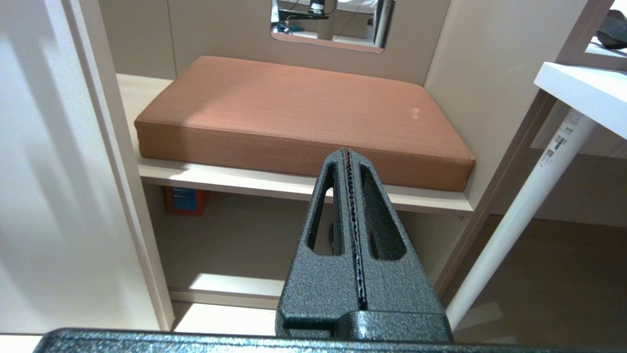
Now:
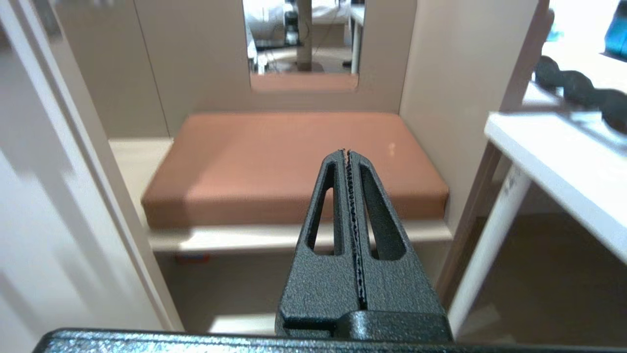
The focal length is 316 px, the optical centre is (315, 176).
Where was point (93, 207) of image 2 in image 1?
[75, 95]
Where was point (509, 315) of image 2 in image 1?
[511, 316]
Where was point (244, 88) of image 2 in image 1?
[263, 36]
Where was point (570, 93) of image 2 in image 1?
out of view
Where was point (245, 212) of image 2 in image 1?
[248, 151]
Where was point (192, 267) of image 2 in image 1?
[181, 219]
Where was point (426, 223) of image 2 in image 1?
[444, 194]
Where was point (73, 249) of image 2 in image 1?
[48, 148]
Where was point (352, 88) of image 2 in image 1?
[377, 49]
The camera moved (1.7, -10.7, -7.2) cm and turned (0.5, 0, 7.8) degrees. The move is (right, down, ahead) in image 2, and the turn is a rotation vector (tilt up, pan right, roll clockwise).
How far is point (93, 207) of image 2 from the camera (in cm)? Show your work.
In image 1: (75, 95)
Lens distortion: small
Without the rotation = (75, 95) rotated by (-0.5, 0, -7.8) degrees = (67, 131)
Disparity in y = 131 - 207 = -76 px
Pixels from centre = 131 - 176 = -45 px
Depth = (focal length * move down - pixels from centre * move ahead) / disparity = (316 * (-10.7) - (-45) * (-7.2)) / (-76) = (-3381.2 - 324) / (-76) = -3705.2 / (-76) = 48.8 cm
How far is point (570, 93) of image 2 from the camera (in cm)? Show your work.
In image 1: out of view, so can't triangulate
Depth by eye ~ 54.3 cm
